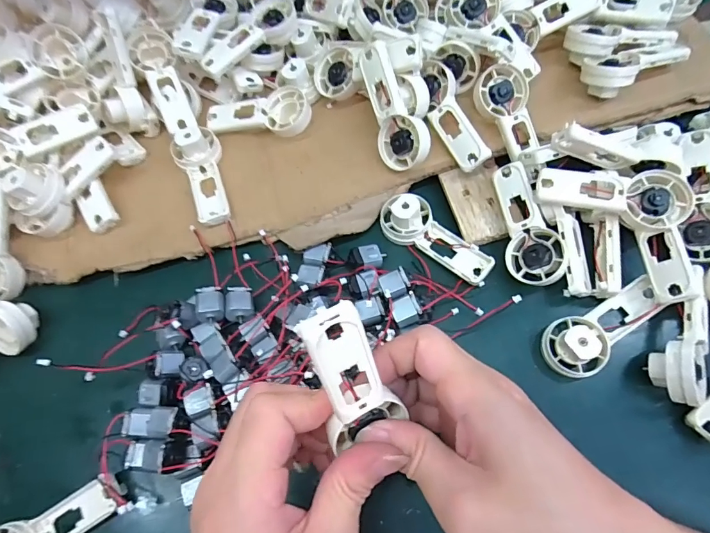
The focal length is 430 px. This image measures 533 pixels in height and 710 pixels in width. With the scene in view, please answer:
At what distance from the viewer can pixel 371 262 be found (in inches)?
12.49

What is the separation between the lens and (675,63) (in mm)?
352

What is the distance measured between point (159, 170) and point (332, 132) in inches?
6.02

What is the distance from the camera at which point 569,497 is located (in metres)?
0.163

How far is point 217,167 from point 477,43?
0.750ft

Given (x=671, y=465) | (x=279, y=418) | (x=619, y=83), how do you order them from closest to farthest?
(x=279, y=418)
(x=671, y=465)
(x=619, y=83)

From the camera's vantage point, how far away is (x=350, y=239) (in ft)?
1.117

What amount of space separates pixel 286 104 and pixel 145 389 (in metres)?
0.246

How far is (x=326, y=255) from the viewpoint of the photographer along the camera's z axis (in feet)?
1.061

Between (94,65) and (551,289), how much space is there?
16.35 inches

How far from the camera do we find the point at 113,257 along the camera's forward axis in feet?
1.108

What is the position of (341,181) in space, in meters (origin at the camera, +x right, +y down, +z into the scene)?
(-0.011, -0.070, 0.351)

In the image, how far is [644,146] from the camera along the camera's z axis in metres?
0.302

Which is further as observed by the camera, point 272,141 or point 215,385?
point 272,141

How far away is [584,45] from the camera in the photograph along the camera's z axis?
1.120ft

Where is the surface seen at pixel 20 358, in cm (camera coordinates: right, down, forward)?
(-25.1, 6.9, 32.0)

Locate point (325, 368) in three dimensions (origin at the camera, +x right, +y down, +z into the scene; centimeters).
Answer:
(-1.2, 4.1, 17.2)

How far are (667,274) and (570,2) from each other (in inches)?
9.08

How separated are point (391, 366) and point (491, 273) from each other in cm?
14.1

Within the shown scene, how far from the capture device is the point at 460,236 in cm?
32.5

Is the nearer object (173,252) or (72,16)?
(173,252)

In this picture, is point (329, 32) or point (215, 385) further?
point (329, 32)

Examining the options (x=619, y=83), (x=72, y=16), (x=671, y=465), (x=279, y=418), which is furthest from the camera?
(x=72, y=16)
